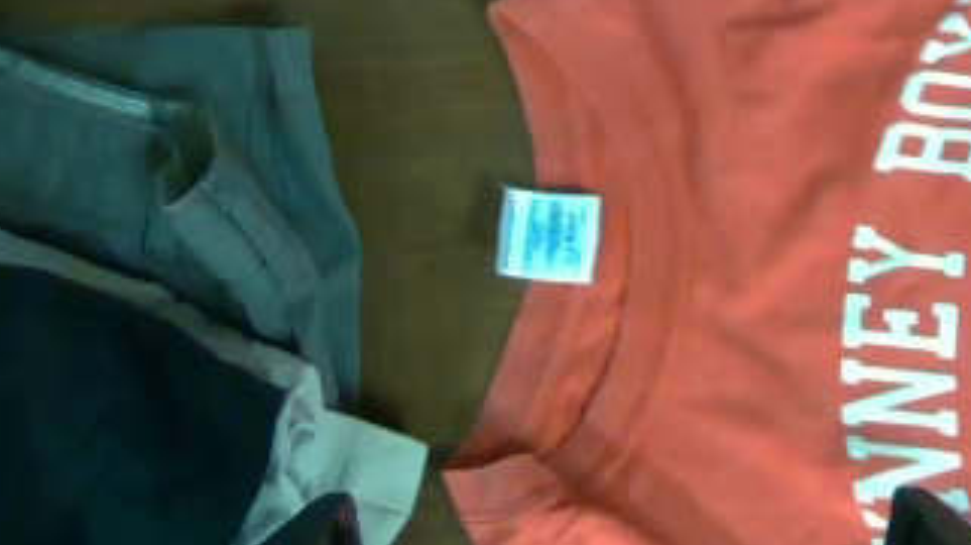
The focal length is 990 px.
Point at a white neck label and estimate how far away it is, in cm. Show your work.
Pixel: (542, 231)
Opposite edges: (496, 231), (595, 241)
Apparent size = sqrt((595 - 496)^2 + (241 - 231)^2) = 100 px
Real size ≈ 3.9 cm
Depth = focal length * real size / apparent size = 990 * 3.9 / 100 = 38.6 cm
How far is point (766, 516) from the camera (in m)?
0.362
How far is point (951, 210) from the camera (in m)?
0.369
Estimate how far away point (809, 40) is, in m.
0.384
